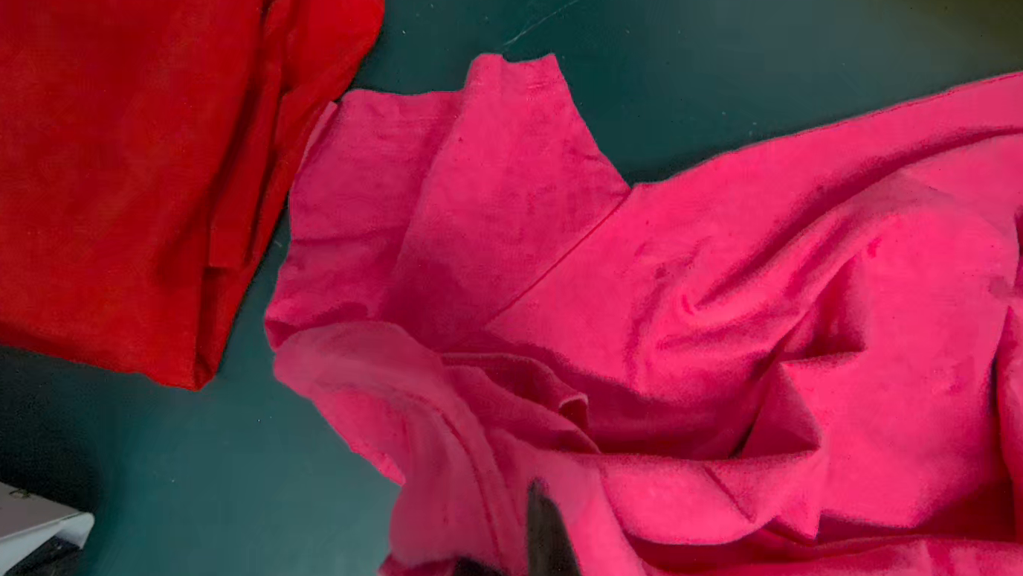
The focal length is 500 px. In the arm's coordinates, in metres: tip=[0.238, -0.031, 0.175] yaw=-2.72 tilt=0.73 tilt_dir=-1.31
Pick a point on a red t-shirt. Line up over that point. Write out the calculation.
Red t-shirt: at (44, 118)
Spot straight below the gripper: (520, 528)
Error right in the picture ≈ -0.205 m
Error up in the picture ≈ 0.139 m
Picture right, in the arm's axes = (cos(yaw), sin(yaw)) = (cos(-2.72), sin(-2.72)) = (-0.912, -0.409)
Picture up, in the arm's axes = (-sin(yaw), cos(yaw)) = (0.409, -0.912)
Move = error right × picture right + error up × picture up = -0.205 × (-0.912, -0.409) + 0.139 × (0.409, -0.912) = (0.244, -0.043) m
Goal = tip + move = (0.238, -0.031) + (0.244, -0.043) = (0.482, -0.074) m
Distance to move = √(0.244² + (-0.043)²) = 0.248 m
Lined up before moving (within 0.02 m)? 0.248 ≥ 0.02, so no
